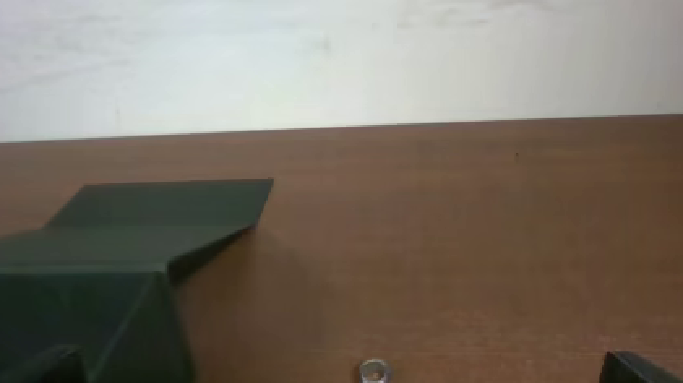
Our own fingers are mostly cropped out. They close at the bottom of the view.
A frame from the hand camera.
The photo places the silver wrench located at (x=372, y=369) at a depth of 33.2 centimetres.
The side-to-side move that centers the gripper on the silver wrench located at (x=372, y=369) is 1.9 centimetres right.
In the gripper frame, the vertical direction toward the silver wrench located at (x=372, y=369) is down.
